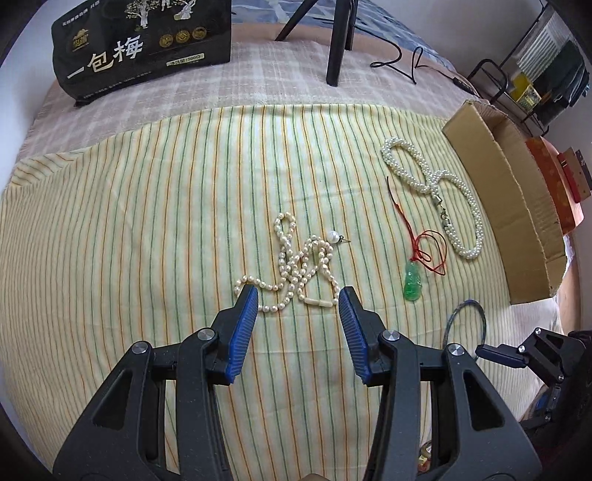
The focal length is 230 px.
How far is the surface at x=324, y=177 to the surface at x=336, y=397 (cm)?
16 centimeters

How far is the surface at x=166, y=319 to the surface at x=406, y=143 (cm)?
26 centimeters

How far is the surface at x=167, y=355 to the surface at x=341, y=356 (cm)?
11 centimeters

Guess how far the surface at x=324, y=177 is from the lens. In cm, please.
17 centimeters

